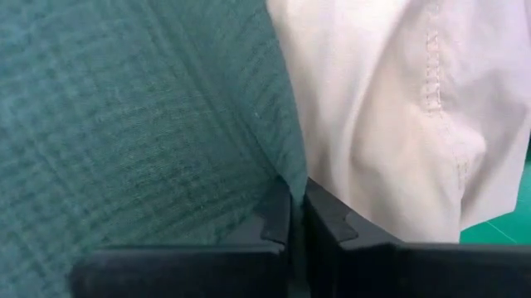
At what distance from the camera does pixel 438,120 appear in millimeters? 123
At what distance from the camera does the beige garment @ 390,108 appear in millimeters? 123
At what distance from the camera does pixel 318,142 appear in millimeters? 117
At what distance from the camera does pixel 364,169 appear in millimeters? 120
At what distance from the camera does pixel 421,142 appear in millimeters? 122
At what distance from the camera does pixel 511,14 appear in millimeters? 121
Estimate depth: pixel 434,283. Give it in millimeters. 37
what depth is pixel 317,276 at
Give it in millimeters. 76
